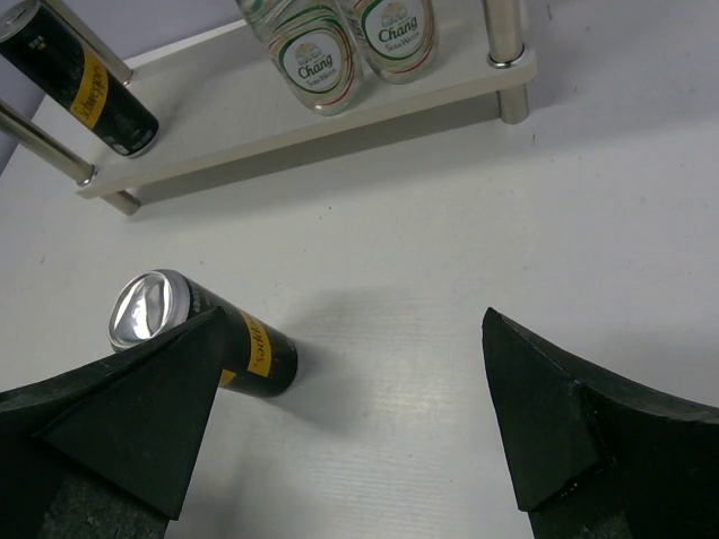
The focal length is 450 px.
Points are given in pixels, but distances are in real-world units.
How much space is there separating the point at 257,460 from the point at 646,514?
32.8 cm

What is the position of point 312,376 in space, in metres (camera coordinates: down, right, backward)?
(0.086, -0.038, -0.359)

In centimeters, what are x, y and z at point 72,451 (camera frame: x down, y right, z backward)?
(3.1, -4.8, -7.5)

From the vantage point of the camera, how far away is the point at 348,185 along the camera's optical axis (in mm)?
434

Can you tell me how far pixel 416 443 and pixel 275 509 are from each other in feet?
0.382

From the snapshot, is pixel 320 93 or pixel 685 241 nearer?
pixel 685 241

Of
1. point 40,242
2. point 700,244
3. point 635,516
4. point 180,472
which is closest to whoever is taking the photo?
point 635,516

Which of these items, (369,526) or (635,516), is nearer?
(635,516)

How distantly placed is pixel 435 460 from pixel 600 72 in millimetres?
349

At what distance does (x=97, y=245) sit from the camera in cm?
55.3

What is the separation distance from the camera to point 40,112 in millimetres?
794

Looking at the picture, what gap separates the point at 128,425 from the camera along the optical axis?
92mm

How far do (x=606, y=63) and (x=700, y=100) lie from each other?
83 mm

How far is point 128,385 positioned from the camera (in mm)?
92

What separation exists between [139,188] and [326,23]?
1.205ft

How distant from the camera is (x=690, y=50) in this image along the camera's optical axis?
0.355 m

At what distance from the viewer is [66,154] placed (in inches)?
18.66

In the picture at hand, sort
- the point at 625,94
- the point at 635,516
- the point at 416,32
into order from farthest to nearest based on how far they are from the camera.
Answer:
the point at 625,94
the point at 416,32
the point at 635,516

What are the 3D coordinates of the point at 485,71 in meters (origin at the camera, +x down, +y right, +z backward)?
(-0.154, 0.098, -0.342)

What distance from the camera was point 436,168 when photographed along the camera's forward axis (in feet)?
1.319

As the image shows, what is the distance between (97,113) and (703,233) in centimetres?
51.9

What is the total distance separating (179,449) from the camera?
115mm
